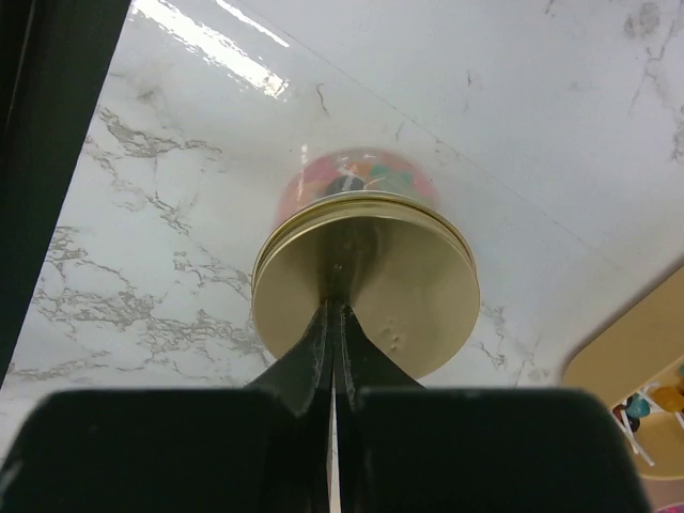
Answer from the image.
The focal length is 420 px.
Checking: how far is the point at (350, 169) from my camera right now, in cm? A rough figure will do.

18 cm

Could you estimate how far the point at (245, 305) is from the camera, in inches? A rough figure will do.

9 in

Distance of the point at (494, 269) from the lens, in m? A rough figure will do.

0.22 m

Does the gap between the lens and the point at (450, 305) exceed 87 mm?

Yes

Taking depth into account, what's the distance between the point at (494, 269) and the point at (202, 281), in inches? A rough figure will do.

6 in

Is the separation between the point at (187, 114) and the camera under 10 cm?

No

